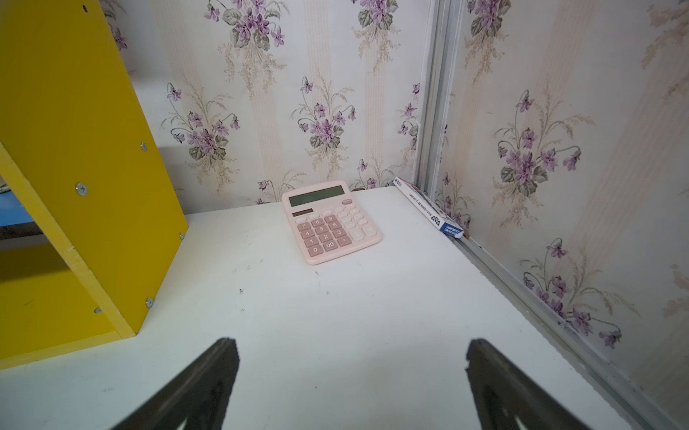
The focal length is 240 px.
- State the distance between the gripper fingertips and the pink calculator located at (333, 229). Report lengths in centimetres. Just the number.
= 26.8
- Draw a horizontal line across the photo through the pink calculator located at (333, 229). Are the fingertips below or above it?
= below
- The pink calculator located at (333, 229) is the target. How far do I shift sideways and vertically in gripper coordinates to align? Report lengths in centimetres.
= 2.2 to the left, 9.3 down
